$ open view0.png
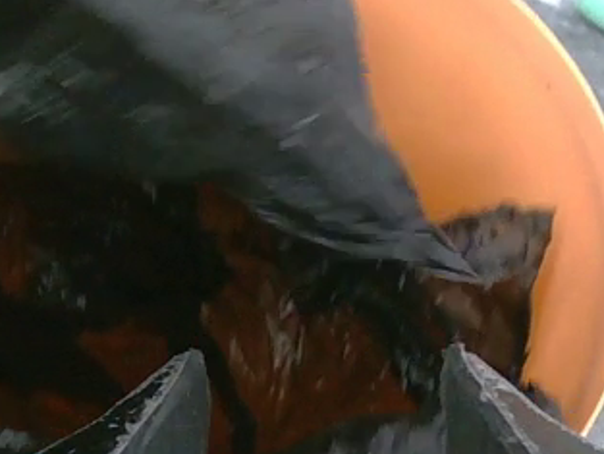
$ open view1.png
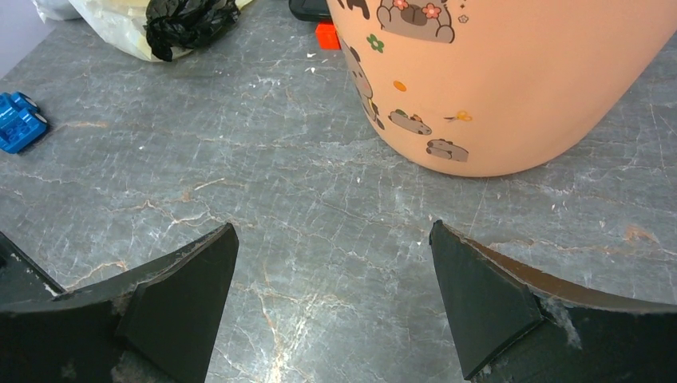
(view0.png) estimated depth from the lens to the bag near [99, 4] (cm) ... 15.3
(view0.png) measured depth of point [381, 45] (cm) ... 34.2
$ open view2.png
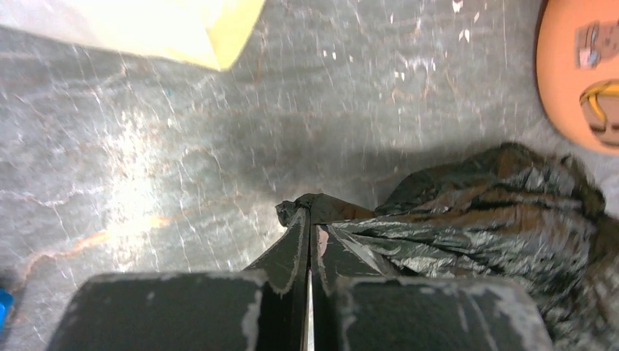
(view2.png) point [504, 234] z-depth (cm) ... 25.5
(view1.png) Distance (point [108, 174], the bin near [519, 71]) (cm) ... 42.4
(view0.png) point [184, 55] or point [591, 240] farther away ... point [591, 240]
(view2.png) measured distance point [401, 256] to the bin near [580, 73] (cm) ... 20.9
